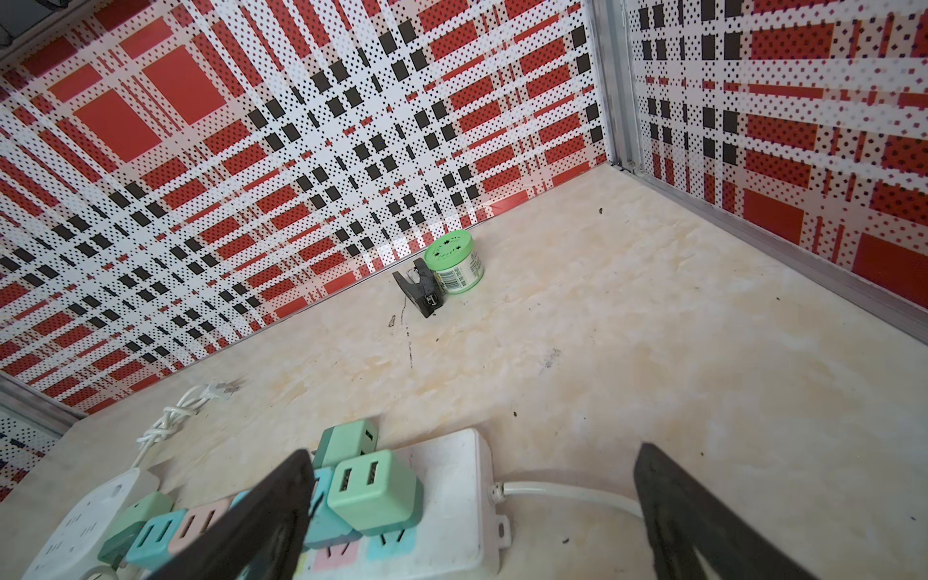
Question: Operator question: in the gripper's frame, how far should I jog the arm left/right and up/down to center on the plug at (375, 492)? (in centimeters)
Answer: left 5.1 cm, down 9.0 cm

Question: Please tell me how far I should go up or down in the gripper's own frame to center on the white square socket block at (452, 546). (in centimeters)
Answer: down 12.3 cm

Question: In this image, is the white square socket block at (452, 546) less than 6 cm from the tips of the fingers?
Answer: no

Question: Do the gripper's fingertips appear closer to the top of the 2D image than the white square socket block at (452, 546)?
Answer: yes

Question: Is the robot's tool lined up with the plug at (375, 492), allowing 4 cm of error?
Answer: no

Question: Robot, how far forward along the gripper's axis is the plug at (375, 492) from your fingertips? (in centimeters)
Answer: ~5.0 cm

